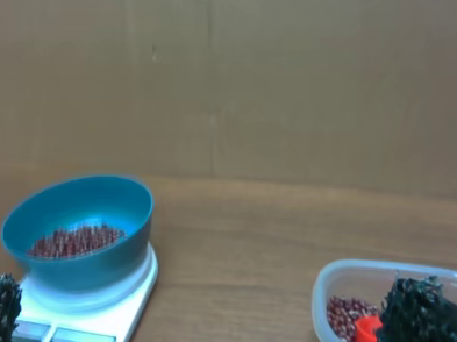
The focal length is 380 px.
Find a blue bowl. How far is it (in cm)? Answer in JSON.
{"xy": [90, 200], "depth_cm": 50.9}
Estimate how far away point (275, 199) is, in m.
0.628
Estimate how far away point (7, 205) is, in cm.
65.0
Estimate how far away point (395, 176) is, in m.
0.621
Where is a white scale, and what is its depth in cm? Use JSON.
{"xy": [77, 325], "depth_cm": 38.7}
